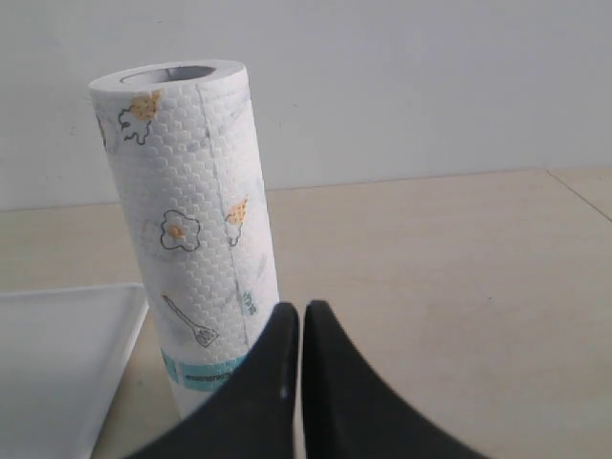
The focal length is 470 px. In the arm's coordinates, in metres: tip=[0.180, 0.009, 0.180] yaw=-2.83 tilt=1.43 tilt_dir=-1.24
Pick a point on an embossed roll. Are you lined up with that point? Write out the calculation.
Embossed roll: at (177, 124)
Spot straight below the gripper: below the picture
Error right in the picture ~ -0.057 m
Error up in the picture ~ 0.124 m
Picture right, in the arm's axes = (cos(yaw), sin(yaw)) = (cos(-2.83), sin(-2.83)) = (-0.952, -0.307)
Picture up, in the arm's axes = (-sin(yaw), cos(yaw)) = (0.307, -0.952)
Move = error right * picture right + error up * picture up = -0.057 * (-0.952, -0.307) + 0.124 * (0.307, -0.952) = (0.092, -0.101) m
New position = tip + move = (0.180, 0.009) + (0.092, -0.101) = (0.272, -0.092) m
Length of the move = sqrt(0.092**2 + (-0.101)**2) = 0.137 m
Lined up (within 0.02 m)? 0.137 >= 0.02, so no
